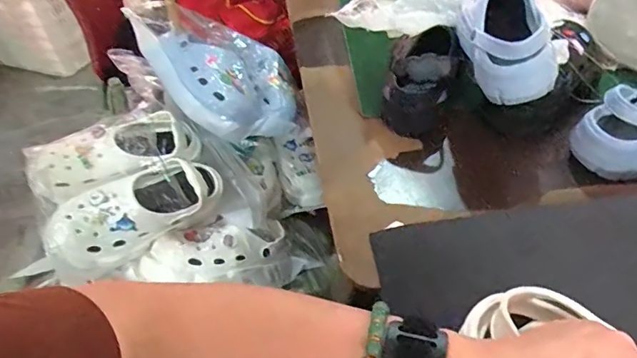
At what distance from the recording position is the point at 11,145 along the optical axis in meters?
1.573

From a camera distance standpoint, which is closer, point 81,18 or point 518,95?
point 518,95

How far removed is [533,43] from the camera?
604mm

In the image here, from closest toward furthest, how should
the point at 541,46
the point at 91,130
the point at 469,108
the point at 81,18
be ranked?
the point at 541,46
the point at 469,108
the point at 91,130
the point at 81,18

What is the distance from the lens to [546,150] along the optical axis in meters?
0.724

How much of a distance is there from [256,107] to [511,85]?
0.403 meters

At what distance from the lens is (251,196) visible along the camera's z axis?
819 mm

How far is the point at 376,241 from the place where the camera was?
511 mm

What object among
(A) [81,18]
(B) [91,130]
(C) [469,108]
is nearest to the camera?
(C) [469,108]

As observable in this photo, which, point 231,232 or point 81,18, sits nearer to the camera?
point 231,232

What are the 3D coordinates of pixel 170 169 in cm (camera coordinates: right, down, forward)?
(-23.5, -1.5, 76.6)

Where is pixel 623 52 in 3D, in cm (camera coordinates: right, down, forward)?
(52.3, -21.7, 83.0)

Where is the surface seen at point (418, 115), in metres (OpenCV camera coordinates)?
(0.149, -0.094, 0.718)

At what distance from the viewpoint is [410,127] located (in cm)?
72.4

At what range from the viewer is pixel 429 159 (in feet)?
2.345

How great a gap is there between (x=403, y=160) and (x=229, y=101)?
0.298 meters

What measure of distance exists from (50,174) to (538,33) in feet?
2.375

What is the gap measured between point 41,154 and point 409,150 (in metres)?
0.587

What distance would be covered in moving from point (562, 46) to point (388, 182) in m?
0.324

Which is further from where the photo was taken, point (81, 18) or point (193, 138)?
point (81, 18)

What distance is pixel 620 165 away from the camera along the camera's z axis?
0.652 m

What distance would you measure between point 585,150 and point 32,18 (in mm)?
1756

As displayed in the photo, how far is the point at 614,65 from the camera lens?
839 mm
